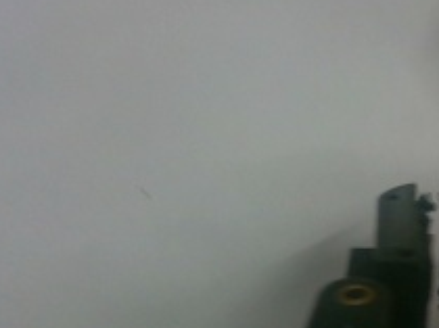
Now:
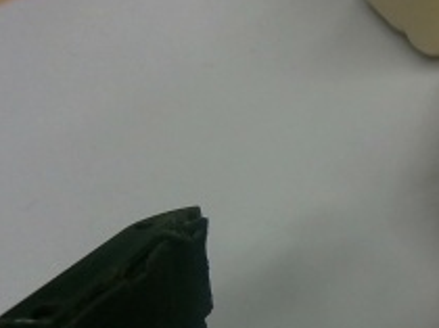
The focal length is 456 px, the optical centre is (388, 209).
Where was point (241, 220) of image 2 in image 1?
[242, 72]
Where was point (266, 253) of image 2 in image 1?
[271, 105]
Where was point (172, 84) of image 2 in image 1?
out of view
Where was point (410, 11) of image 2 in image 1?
out of view
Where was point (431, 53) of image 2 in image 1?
out of view
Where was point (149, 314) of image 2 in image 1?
on the gripper
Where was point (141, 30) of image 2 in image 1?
out of view
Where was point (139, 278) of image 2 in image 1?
on the gripper
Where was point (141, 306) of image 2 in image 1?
on the gripper
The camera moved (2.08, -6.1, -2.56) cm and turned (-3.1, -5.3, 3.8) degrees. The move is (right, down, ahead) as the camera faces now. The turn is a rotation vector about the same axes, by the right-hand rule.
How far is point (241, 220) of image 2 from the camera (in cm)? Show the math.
Match in image 1: (242, 72)
Lens distortion: small
With the camera's turn undone = (242, 72) rotated by (3.1, 5.3, -3.8) degrees = (276, 57)
Parallax in y = 57 − 220 = -163 px
Pixels from centre = 57 − 209 = -152 px
Depth = (focal length × move down − pixels from centre × move ahead) / parallax = (456 × (-6.1) − (-152) × (-2.56)) / (-163) = (-2781.6 − 389.12) / (-163) = -3170.72 / (-163) = 19.5 cm
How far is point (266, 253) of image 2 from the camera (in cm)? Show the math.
Match in image 1: (271, 105)
Lens distortion: small
With the camera's turn undone = (271, 105) rotated by (3.1, 5.3, -3.8) degrees = (306, 88)
Parallax in y = 88 − 253 = -165 px
Pixels from centre = 88 − 209 = -121 px
Depth = (focal length × move down − pixels from centre × move ahead) / parallax = (456 × (-6.1) − (-121) × (-2.56)) / (-165) = (-2781.6 − 309.76) / (-165) = -3091.36 / (-165) = 18.7 cm
